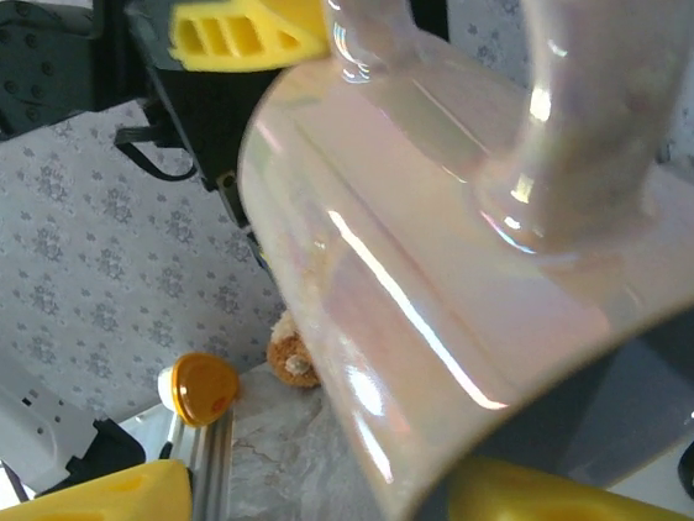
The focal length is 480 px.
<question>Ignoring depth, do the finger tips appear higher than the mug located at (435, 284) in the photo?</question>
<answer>No.</answer>
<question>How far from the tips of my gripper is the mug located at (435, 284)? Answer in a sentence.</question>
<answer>Measured from the fingertips, the mug located at (435, 284) is 0.046 m away.</answer>
